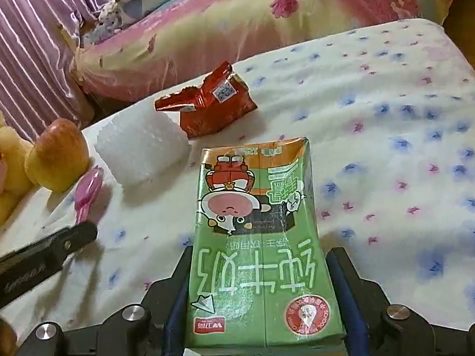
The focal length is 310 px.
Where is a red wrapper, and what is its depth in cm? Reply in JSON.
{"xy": [207, 109], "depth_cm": 24.5}
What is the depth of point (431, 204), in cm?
14.0
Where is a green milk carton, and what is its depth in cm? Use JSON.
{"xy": [262, 297], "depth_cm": 8.6}
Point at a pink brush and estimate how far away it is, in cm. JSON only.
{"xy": [90, 184], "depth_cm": 27.2}
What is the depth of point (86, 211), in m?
0.256
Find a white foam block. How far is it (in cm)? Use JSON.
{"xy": [140, 143], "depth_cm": 25.0}
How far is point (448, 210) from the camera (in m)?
0.133
